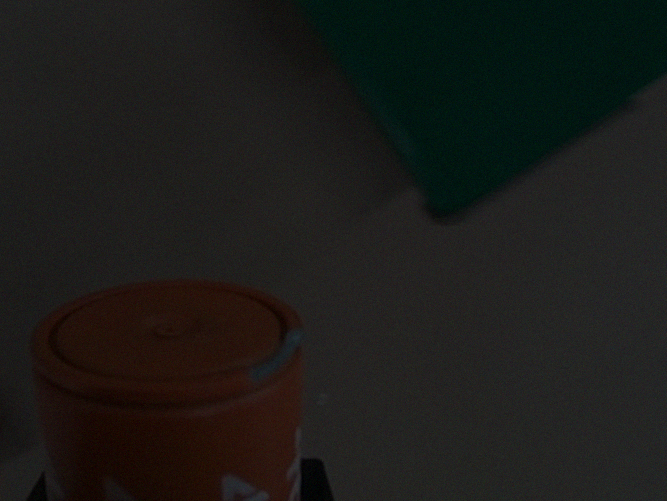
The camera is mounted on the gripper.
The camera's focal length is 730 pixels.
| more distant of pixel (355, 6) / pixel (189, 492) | pixel (355, 6) |
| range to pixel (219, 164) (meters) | 0.316 |
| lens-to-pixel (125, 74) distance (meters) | 0.286 |
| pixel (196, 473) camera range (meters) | 0.107 |
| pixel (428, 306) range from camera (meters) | 0.382 |
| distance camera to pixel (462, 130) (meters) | 0.260 |
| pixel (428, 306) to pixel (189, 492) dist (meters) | 0.283 |
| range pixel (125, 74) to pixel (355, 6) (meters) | 0.107 |
